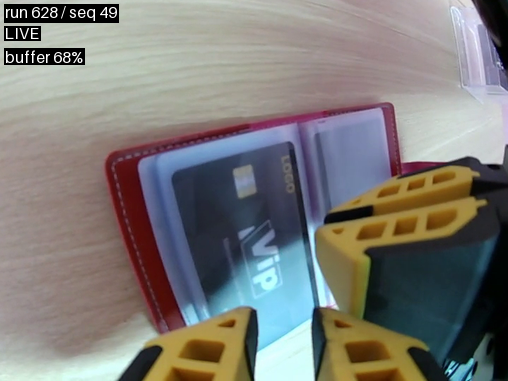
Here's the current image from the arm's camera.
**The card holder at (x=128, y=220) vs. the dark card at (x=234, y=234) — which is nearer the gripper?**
The dark card

